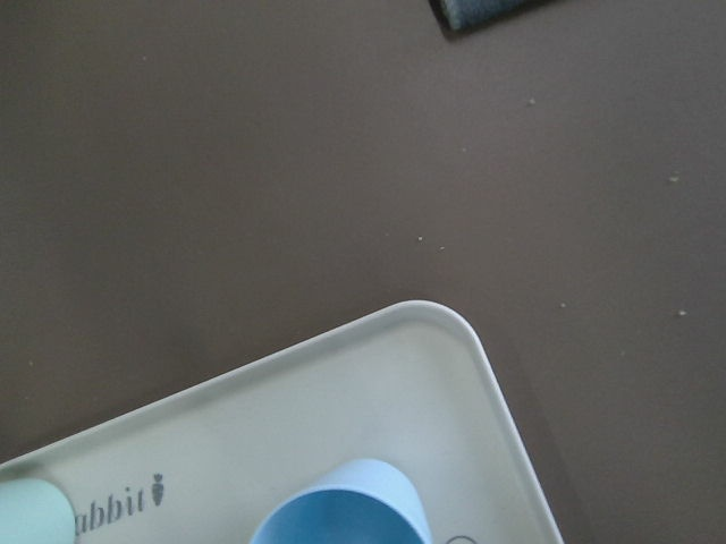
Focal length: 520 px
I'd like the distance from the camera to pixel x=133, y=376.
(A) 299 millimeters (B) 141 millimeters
A
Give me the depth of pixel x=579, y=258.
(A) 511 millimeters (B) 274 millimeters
B
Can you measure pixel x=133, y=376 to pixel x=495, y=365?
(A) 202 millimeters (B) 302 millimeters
A
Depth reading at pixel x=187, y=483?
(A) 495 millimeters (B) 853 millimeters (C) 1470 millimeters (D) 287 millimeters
D
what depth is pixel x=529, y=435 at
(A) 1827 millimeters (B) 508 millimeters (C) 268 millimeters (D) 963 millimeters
C
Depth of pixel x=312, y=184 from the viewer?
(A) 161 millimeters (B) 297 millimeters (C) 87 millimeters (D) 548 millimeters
B
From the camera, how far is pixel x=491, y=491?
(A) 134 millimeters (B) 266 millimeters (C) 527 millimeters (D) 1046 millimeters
B
